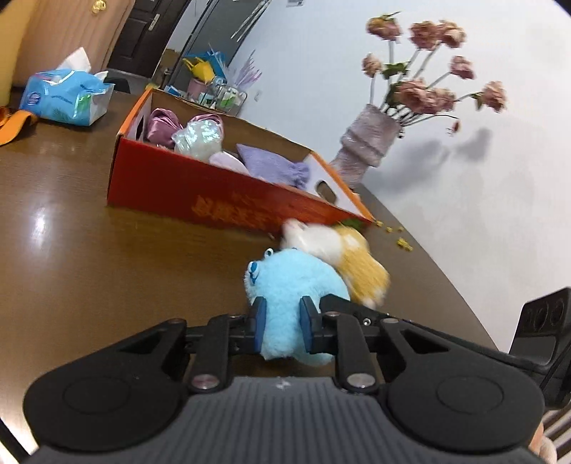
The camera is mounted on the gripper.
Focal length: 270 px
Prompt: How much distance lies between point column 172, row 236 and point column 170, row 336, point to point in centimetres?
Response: 16.7 centimeters.

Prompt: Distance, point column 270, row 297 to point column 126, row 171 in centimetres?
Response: 16.3 centimeters.

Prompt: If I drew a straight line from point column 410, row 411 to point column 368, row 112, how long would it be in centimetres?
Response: 73.8 centimeters.

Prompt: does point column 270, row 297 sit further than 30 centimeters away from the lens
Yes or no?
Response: No.

